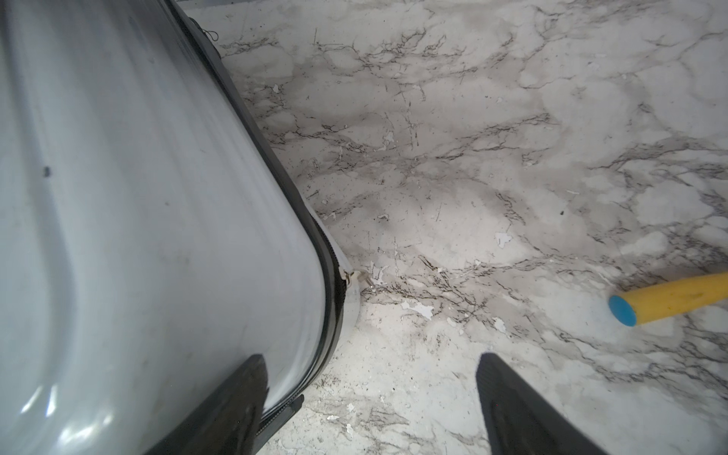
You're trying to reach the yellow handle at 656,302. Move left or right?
Right

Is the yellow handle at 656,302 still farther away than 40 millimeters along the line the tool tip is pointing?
Yes

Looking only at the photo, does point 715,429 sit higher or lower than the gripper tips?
Lower

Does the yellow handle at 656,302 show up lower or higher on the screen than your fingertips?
Higher

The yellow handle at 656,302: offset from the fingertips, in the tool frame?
239 millimeters to the right, 58 millimeters down, 101 millimeters forward

